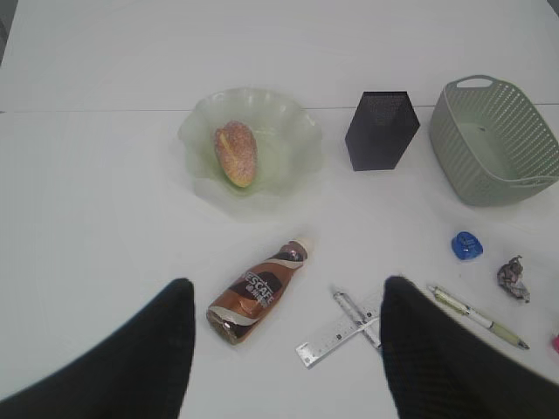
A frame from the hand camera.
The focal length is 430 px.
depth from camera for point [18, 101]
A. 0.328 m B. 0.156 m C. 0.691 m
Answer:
C
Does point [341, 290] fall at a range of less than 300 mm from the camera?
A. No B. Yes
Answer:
A
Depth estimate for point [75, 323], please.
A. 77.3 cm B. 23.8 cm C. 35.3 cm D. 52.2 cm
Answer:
D
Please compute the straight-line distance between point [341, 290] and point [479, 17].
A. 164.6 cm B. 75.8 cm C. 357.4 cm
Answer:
B
